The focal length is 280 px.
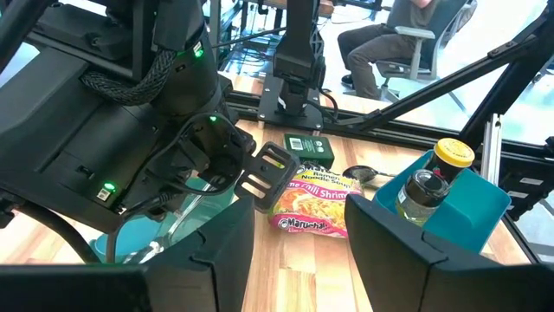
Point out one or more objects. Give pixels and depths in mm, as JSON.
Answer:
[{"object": "bottle", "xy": [419, 191], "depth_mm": 319}]

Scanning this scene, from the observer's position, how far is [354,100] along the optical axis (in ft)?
2.240

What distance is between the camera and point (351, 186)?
1.289 feet

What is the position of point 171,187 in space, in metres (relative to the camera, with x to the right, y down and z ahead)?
(-0.075, 0.020, 0.197)

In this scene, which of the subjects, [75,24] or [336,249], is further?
[336,249]

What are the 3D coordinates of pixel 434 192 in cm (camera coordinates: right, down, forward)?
(17.7, 3.8, 31.5)

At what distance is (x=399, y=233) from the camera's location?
0.072m

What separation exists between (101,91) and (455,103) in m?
3.076

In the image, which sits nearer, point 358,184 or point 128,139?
point 128,139

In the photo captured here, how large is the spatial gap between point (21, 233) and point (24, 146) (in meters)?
0.291

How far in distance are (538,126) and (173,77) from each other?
3477 millimetres

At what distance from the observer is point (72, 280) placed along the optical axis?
0.114ft

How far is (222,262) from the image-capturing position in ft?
0.207

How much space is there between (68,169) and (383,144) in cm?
53.7

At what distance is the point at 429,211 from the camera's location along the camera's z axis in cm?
32.5

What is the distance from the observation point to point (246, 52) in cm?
262.5

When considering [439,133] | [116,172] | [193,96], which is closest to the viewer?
[116,172]

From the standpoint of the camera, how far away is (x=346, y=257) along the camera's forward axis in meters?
0.353
